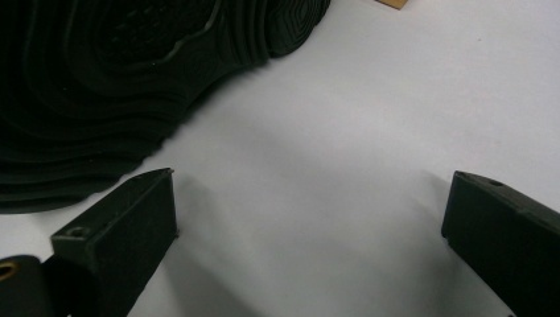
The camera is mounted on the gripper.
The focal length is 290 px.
Tell me how much more distant point (473, 132) is than point (120, 225). I need it in centimetres. Round it. Tell me briefly. Around 6 centimetres, I think.
Tell me how far into the scene point (238, 66) sits, measured from the camera. I need it in centimetres. Round it. Answer in a sentence. That's 13 centimetres.
hey which is further back, point (111, 57) or point (489, 52)
Answer in a sentence. The more distant is point (489, 52).
